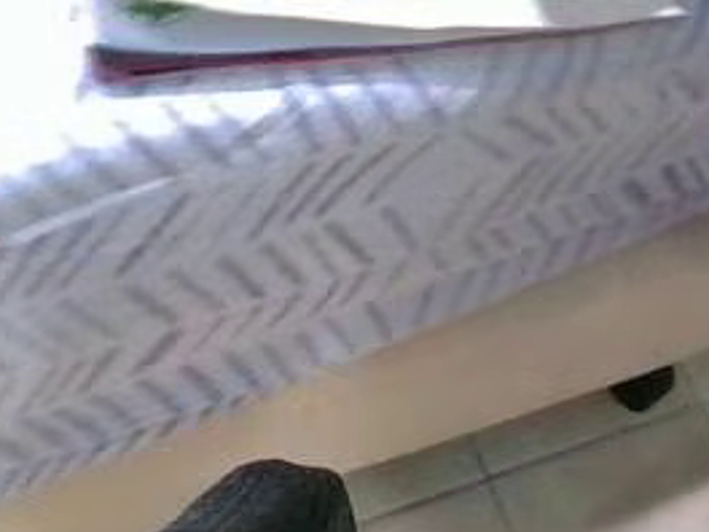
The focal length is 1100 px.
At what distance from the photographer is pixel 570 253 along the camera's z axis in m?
0.524

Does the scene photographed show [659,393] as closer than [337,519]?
No

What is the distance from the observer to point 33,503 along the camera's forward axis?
525mm

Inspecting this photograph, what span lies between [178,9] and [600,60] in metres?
0.153

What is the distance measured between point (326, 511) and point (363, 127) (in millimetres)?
311

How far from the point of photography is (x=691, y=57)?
0.433m

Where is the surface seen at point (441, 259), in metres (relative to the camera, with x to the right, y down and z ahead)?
(0.039, -0.003, 0.480)

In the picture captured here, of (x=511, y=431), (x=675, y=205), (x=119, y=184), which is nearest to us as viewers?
(x=119, y=184)

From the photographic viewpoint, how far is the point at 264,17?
377mm

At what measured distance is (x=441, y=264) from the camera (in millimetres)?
482

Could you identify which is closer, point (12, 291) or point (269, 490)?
point (269, 490)

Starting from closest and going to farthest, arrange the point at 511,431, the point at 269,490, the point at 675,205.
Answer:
the point at 269,490, the point at 675,205, the point at 511,431

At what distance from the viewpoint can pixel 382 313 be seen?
0.495 meters

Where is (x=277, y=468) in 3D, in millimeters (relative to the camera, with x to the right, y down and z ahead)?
(-7, 18, 99)

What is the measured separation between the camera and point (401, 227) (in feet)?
1.472

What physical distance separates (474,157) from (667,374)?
17.56 inches

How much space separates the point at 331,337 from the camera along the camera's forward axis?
0.496m

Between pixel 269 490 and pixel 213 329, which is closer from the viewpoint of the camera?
pixel 269 490

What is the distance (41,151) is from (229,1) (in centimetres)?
7.7

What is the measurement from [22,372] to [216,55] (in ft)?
0.485

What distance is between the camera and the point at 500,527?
76.8cm

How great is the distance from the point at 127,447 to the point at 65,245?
14.4cm

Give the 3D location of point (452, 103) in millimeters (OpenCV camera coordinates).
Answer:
(36, -58, 402)
